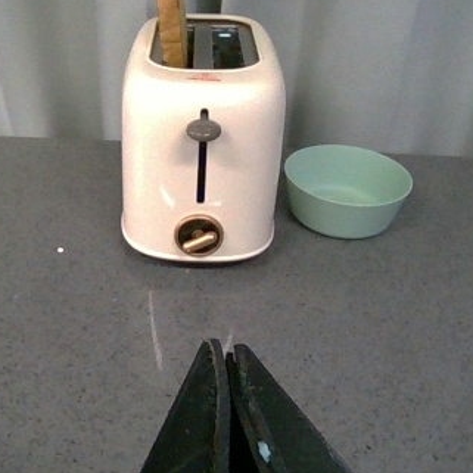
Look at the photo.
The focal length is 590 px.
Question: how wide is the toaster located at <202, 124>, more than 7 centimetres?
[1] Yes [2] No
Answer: 1

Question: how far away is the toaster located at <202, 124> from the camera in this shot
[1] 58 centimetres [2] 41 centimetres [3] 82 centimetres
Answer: 2

